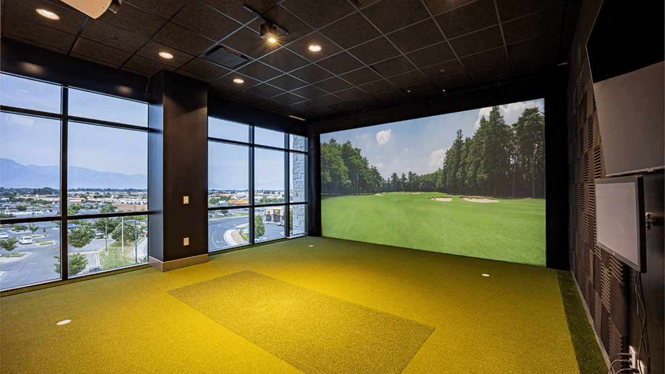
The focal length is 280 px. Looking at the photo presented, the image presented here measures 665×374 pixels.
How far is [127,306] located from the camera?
3.11m

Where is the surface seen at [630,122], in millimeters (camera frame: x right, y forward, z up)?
(1473, 1386, 320)

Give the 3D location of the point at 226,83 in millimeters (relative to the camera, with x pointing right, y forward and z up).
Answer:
(-1860, 4918, 1821)

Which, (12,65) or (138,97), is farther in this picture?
(138,97)

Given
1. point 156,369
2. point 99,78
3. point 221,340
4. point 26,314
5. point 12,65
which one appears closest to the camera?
point 156,369

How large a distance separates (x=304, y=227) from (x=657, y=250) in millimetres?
7116

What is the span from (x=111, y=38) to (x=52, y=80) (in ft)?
3.98

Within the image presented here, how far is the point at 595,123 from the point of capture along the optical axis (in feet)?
7.40

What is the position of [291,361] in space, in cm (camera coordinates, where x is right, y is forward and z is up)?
(-31, 212, -132)

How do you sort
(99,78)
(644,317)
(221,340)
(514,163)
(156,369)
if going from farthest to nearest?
(514,163) → (99,78) → (221,340) → (156,369) → (644,317)

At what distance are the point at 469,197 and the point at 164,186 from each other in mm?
5547

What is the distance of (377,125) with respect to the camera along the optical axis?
22.5ft

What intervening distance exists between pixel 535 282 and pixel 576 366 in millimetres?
2088

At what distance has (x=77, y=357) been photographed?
7.18 feet

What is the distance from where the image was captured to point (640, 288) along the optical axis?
139 cm

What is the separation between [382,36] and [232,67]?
7.55ft

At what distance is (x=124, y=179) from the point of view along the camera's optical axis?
461cm

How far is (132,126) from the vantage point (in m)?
4.59

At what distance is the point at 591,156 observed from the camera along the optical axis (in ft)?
7.91

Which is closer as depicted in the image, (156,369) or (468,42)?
(156,369)

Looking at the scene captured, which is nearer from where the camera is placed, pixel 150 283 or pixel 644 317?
pixel 644 317

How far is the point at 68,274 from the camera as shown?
403cm

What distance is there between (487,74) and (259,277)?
190 inches
